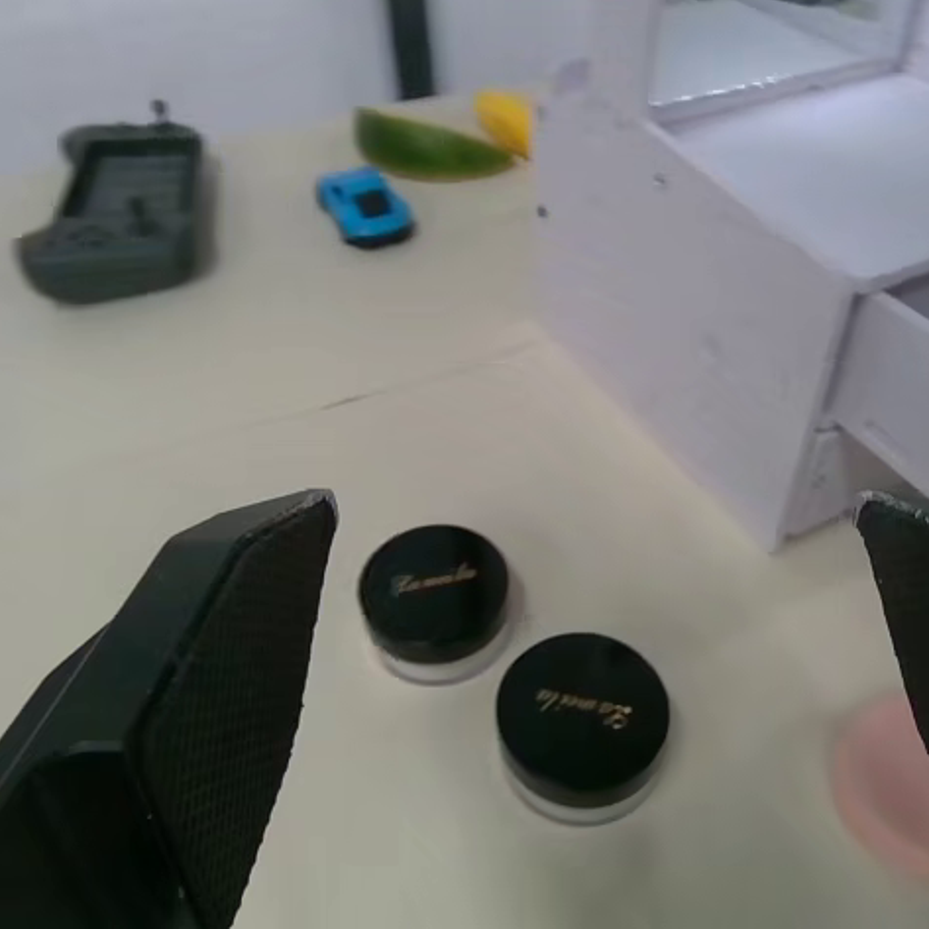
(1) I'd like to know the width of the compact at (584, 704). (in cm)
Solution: Width-wise, the compact at (584, 704) comes in at 5.0 cm.
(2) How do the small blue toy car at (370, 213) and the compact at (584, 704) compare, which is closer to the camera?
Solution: Comparing how far the small blue toy car at (370, 213) and the compact at (584, 704) are from the camera, the nearer is the compact.
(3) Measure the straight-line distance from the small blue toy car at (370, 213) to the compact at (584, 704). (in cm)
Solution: The straight-line distance between the small blue toy car at (370, 213) and the compact at (584, 704) is 36.3 cm.
